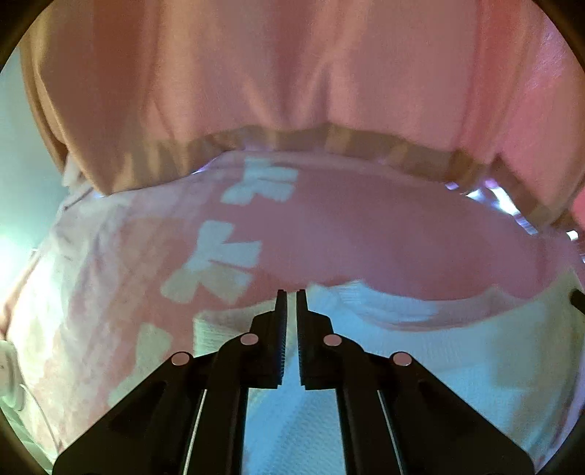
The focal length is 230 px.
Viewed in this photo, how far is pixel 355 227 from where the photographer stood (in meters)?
0.255

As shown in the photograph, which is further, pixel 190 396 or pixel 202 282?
pixel 202 282

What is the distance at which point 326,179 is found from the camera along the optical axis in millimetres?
306

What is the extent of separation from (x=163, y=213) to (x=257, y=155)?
0.162m

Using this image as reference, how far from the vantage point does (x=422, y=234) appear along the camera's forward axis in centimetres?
24.8

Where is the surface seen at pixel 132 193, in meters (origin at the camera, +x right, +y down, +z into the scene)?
(-0.252, -0.071, 0.289)

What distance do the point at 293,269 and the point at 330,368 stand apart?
156mm

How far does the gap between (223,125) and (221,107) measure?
2.8 centimetres

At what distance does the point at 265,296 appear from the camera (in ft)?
0.678

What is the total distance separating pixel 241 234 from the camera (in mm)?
252

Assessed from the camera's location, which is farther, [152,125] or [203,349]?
[152,125]

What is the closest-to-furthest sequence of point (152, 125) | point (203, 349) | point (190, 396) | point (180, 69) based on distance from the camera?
point (190, 396)
point (203, 349)
point (180, 69)
point (152, 125)

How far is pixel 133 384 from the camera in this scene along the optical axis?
0.451ft

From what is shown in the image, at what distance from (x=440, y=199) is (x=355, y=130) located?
166 mm

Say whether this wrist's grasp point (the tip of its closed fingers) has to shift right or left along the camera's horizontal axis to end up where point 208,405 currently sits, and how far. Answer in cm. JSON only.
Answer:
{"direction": "left", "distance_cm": 2.2}

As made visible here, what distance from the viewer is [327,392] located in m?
0.147

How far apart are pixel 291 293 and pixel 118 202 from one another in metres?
0.310

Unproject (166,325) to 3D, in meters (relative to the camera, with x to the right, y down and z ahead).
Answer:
(-0.120, 0.084, 0.182)

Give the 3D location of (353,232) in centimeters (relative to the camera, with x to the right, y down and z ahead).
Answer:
(7.1, -0.7, 25.1)

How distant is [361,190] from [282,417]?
27.9 cm

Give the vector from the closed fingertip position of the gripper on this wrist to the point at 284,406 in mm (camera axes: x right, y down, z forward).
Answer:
(-5, 96, 9)

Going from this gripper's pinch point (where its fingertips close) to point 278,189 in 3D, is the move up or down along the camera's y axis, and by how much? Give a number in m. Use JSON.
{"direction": "up", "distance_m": 0.101}

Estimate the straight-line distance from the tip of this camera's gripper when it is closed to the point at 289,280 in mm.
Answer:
86

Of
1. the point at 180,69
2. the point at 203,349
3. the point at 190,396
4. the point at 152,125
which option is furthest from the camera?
the point at 152,125

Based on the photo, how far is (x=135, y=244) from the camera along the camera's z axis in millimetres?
239

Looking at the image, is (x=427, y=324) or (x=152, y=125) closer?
(x=427, y=324)

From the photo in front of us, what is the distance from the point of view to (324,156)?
32.2cm
